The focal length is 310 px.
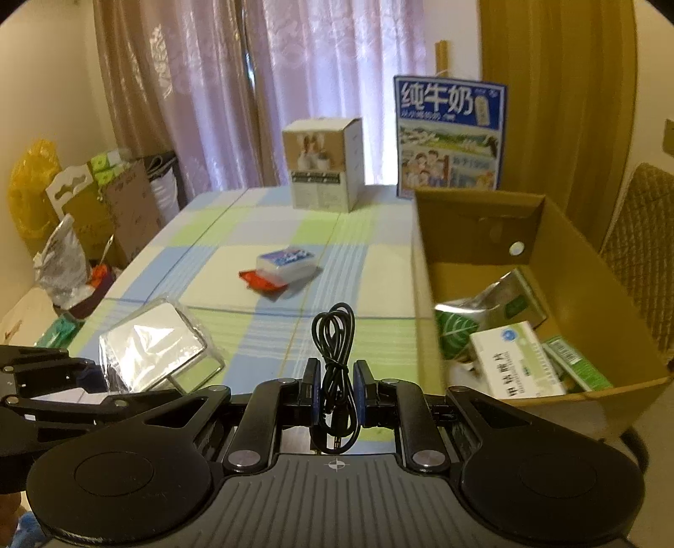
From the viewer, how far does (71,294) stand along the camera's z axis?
2.875 ft

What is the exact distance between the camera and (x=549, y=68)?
464 mm

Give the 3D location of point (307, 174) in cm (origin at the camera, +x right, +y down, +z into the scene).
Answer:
(-5.7, -23.8, 60.5)

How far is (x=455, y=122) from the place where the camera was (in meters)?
0.50

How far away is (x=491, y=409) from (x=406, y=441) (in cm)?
3.0

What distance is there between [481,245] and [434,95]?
304mm

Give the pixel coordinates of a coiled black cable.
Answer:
[335,337]

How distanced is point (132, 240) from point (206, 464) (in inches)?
55.26

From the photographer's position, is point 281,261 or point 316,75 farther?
point 316,75

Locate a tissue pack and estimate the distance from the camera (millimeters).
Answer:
(287, 263), 438 millimeters

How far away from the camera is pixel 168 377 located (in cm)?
16.1

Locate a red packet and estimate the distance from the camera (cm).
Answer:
(260, 283), 44.6 cm

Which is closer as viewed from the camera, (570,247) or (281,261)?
(570,247)

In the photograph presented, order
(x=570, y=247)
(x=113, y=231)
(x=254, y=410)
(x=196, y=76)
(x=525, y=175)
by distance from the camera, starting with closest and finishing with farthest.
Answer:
(x=254, y=410), (x=570, y=247), (x=525, y=175), (x=113, y=231), (x=196, y=76)

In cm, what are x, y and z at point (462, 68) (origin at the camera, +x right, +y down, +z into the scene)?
(34.2, -60.5, 64.2)

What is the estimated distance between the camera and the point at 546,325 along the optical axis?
0.36m

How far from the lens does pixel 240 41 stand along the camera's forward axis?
3.545ft

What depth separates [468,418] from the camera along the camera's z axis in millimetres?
70

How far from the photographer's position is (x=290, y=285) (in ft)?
1.55

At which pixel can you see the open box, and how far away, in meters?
(590, 304), 0.272 meters

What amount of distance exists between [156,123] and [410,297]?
177.7 cm
